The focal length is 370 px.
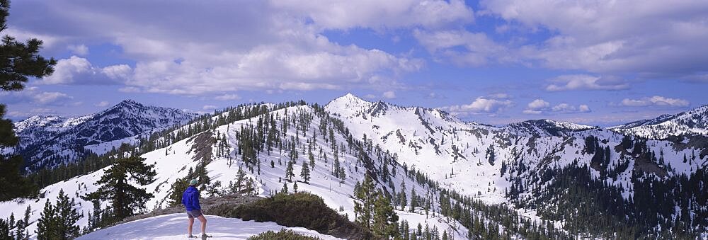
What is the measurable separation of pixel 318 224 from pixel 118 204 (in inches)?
1108

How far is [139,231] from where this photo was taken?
20.6 metres

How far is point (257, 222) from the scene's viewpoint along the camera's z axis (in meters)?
23.2

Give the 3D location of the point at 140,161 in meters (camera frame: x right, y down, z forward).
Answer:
(-24.33, 4.76, 41.88)

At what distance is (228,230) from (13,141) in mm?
10761

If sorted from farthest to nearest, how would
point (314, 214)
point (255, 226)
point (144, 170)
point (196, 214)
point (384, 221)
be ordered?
point (384, 221) → point (144, 170) → point (314, 214) → point (255, 226) → point (196, 214)

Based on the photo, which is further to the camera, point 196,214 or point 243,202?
point 243,202

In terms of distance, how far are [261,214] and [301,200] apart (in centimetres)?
312

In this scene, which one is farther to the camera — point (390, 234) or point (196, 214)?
point (390, 234)

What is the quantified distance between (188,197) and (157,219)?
10.4 m

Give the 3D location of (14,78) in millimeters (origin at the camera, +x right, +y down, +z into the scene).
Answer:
(-15870, -1953, 17172)

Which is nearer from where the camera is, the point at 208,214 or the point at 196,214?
the point at 196,214

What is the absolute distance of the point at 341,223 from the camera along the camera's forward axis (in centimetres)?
2527

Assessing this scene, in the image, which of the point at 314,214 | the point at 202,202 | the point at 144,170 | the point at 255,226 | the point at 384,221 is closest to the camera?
the point at 255,226

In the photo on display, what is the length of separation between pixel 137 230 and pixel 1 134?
799 centimetres

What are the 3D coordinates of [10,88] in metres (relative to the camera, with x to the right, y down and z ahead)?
(-16.10, -1.46, 17.20)

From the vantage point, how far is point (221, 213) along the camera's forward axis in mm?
26344

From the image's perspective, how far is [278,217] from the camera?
79.5ft

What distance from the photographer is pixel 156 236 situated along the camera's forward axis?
1850 cm

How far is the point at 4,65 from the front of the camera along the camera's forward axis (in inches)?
660

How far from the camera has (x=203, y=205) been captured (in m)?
31.3

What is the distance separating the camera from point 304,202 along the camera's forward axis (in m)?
26.2

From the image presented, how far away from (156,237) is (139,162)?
2691 centimetres
